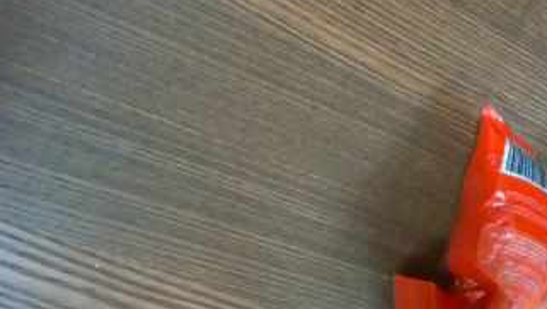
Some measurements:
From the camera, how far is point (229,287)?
~26.3 centimetres

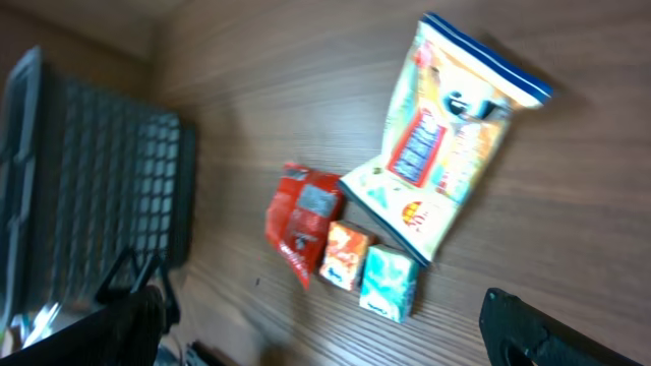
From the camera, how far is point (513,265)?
~30.7 centimetres

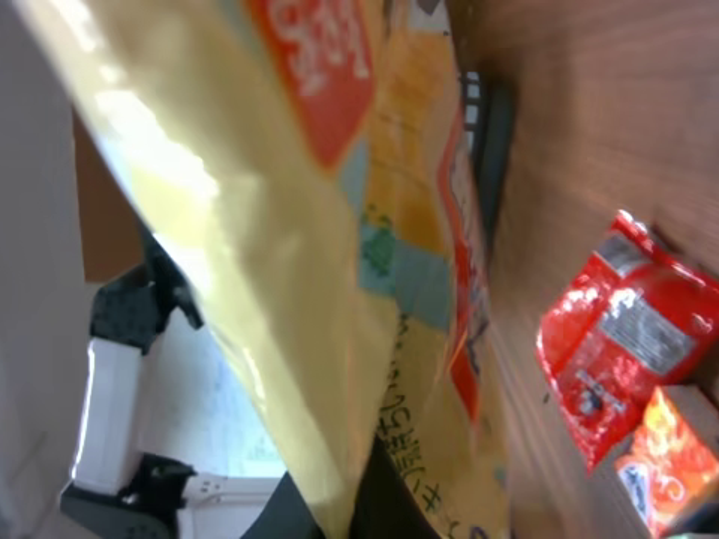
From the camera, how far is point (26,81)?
~202.5 centimetres

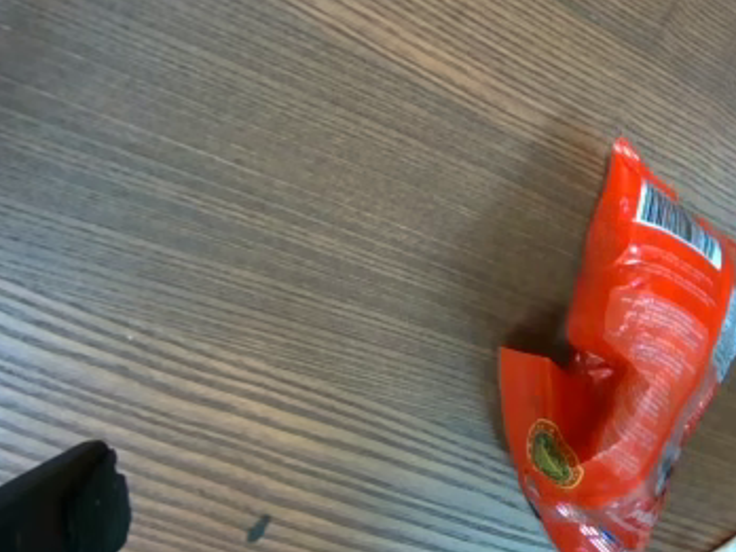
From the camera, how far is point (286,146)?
~24.4 centimetres

